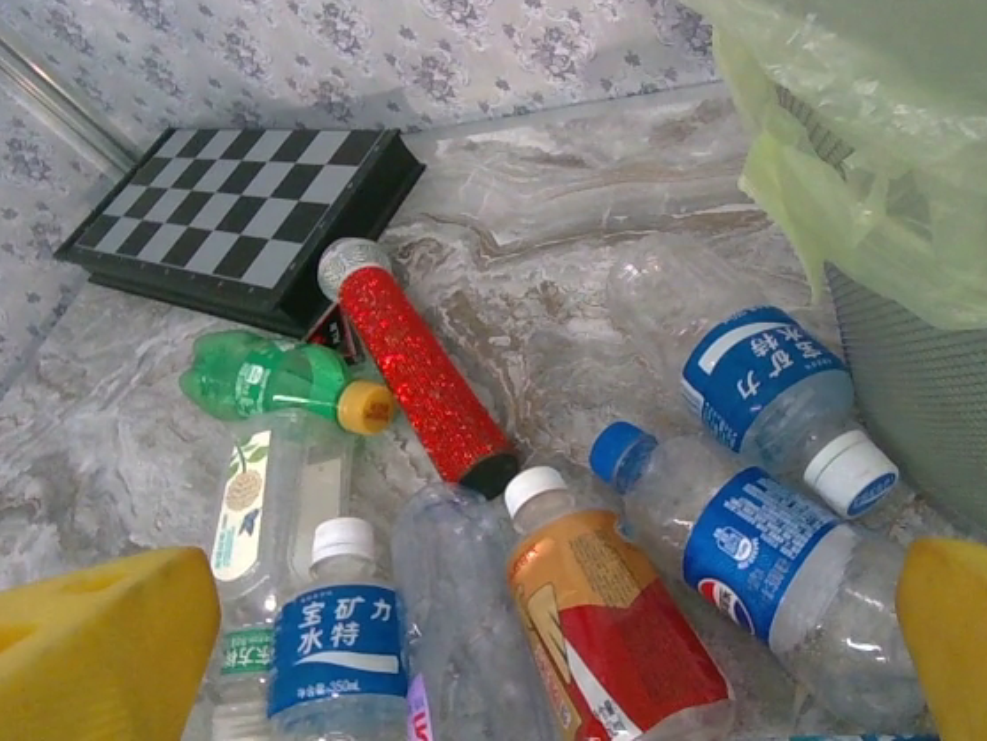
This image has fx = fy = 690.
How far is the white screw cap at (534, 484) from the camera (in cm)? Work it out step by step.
Real span ≈ 2.8 cm
Opposite edges: (506, 500), (558, 472)
Span in pixels = √((558 - 506)² + (500 - 472)²) = 59 px
Depth = focal length × real span / span in pixels = 690 × 2.8 / 59 = 32.7 cm
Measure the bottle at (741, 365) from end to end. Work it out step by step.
Real span ≈ 16.1 cm
Opposite edges: (622, 259), (884, 493)
Span in pixels = √((884 - 622)² + (493 - 259)²) = 351 px
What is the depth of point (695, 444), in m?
0.295
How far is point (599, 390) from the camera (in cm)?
38.8
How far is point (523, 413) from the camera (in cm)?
39.9
